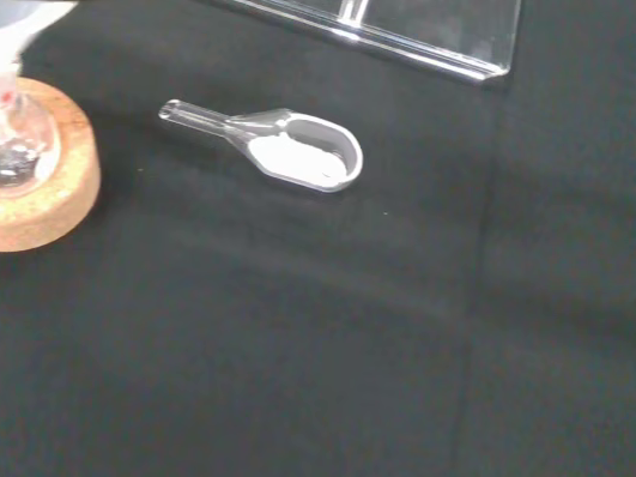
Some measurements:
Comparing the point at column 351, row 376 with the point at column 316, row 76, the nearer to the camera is the point at column 351, row 376.
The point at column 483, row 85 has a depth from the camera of 43.8 cm.
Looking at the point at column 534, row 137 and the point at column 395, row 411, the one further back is the point at column 534, row 137.
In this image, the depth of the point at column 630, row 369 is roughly 37.7 cm.
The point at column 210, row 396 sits 33.2 cm from the camera.
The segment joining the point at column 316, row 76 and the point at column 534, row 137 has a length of 13.2 cm.
